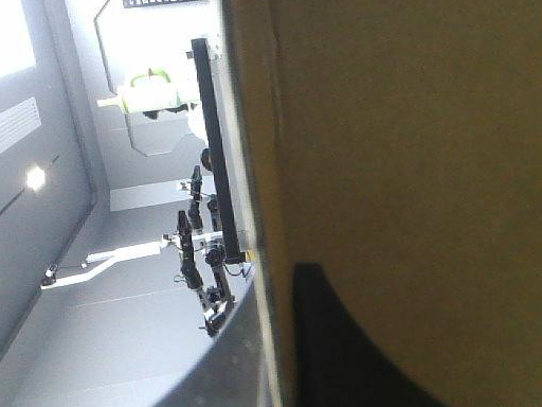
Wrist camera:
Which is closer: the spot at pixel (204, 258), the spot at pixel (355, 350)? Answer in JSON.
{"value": "spot at pixel (355, 350)"}
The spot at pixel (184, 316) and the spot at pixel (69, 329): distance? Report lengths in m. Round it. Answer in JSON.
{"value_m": 0.9}
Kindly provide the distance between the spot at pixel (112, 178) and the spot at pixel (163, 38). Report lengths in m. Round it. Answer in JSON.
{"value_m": 1.6}
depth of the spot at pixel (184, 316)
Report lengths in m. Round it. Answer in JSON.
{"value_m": 4.3}
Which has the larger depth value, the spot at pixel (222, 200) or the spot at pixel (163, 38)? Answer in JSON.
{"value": "spot at pixel (163, 38)"}
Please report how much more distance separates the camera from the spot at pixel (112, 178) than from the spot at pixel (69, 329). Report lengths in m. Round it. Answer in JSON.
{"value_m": 1.4}
